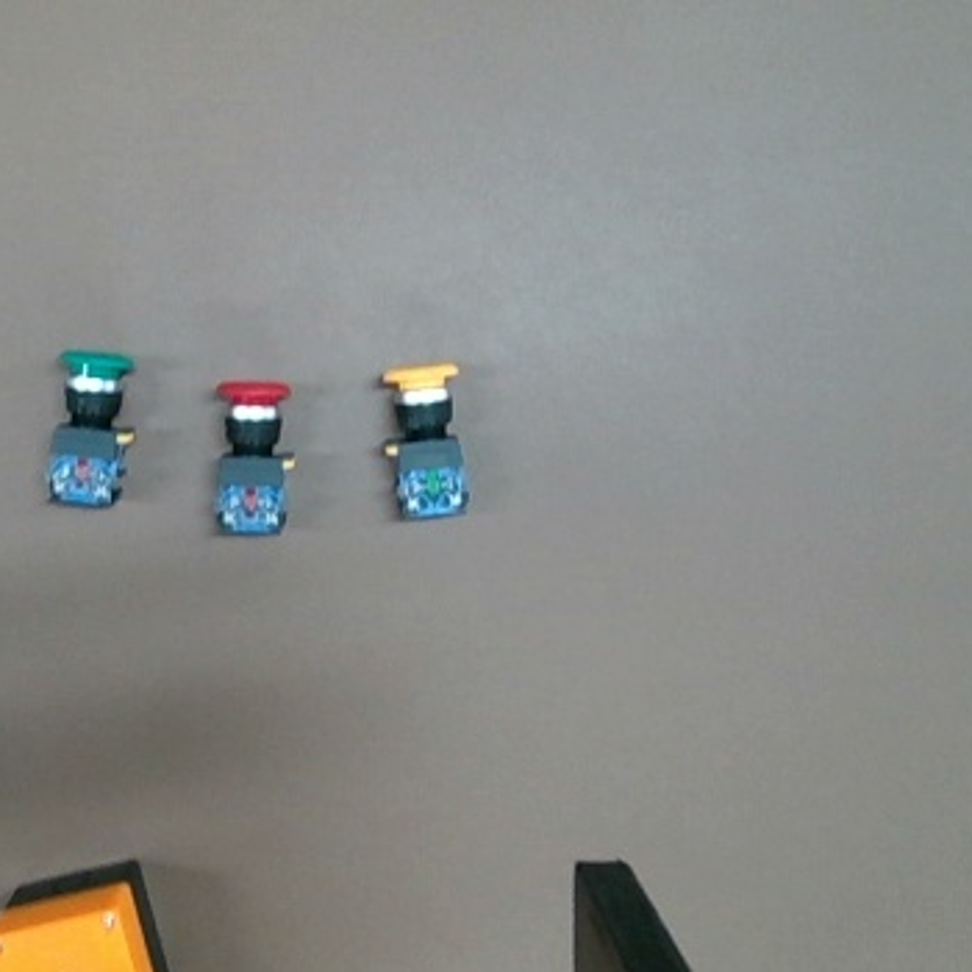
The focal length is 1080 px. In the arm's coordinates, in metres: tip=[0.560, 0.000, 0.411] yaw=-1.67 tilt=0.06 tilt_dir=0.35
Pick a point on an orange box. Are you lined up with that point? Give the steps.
Orange box: pixel (73, 953)
Going straight down, the gripper lands at: (321, 555)
Offset right in the picture ≈ -0.124 m
Offset up in the picture ≈ -0.190 m
Picture right, in the arm's axes = (cos(yaw), sin(yaw)) = (cos(-1.67), sin(-1.67)) = (-0.099, -0.995)
Picture up, in the arm's axes = (-sin(yaw), cos(yaw)) = (0.995, -0.099)
Move = offset right × picture right + offset up × picture up = -0.124 × (-0.099, -0.995) + (-0.190) × (0.995, -0.099) = (-0.177, 0.142) m
Target = tip + move = (0.560, 0.000) + (-0.177, 0.142) = (0.383, 0.142) m
Distance to move = √((-0.177)² + 0.142²) = 0.227 m
Lined up (within 0.02 m)? 0.227 ≥ 0.02, so no
